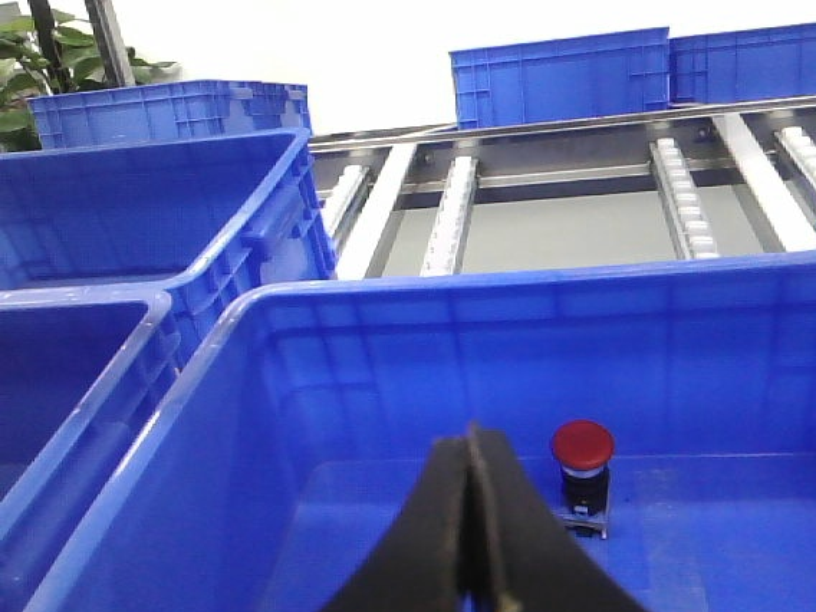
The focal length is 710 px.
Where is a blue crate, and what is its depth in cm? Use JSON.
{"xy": [752, 382], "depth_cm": 47.2}
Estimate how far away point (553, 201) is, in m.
1.078
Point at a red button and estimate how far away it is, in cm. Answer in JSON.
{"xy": [582, 443], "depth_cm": 44.0}
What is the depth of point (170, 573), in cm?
36.2
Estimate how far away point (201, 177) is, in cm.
80.2
